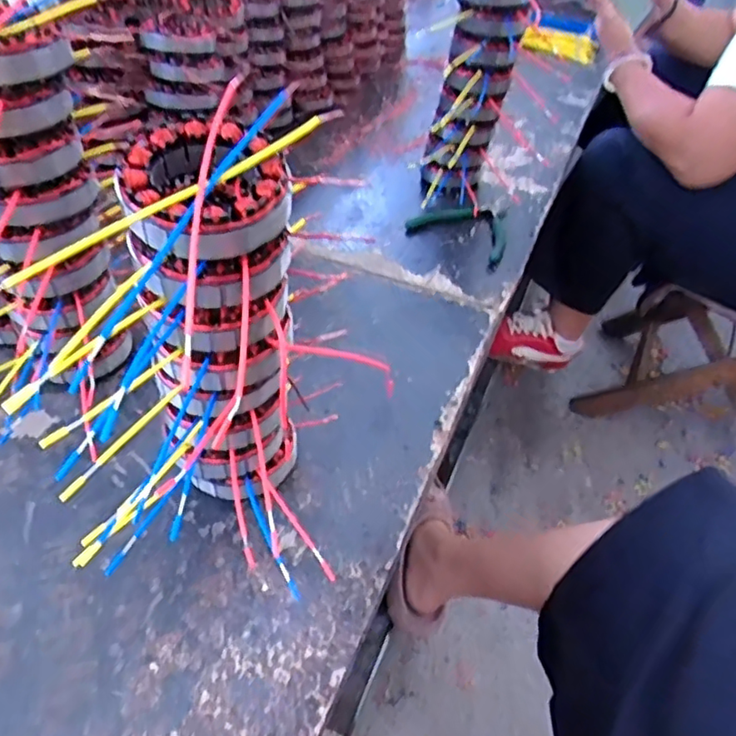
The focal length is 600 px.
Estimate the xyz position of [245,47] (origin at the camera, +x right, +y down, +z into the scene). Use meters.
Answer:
(-0.169, -0.442, 0.833)

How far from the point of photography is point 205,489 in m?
0.461

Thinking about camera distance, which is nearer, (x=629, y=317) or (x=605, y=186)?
(x=605, y=186)

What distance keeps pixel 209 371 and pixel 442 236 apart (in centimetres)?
46.5

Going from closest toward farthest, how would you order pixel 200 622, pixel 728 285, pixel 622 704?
pixel 200 622, pixel 622 704, pixel 728 285

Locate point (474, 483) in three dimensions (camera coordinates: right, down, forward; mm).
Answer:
(200, 217, 1138)

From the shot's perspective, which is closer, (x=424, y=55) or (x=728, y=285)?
(x=728, y=285)

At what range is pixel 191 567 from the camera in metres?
0.429

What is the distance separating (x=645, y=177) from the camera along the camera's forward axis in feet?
2.947

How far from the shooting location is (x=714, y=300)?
102.0 cm

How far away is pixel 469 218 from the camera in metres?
0.774

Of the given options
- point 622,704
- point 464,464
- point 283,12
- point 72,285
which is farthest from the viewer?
point 464,464

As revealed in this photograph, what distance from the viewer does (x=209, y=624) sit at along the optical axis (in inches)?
15.77

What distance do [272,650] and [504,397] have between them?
3.226ft

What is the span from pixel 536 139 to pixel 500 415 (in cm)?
55.6

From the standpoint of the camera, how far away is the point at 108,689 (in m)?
0.367

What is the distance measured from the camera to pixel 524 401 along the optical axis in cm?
132.2

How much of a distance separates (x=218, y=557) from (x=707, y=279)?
3.075 ft

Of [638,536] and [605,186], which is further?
[605,186]

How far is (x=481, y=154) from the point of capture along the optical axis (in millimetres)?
799

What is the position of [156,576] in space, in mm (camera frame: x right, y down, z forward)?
(-147, 145, 419)

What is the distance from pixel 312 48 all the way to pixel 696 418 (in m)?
1.021

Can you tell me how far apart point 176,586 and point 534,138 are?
0.846 metres
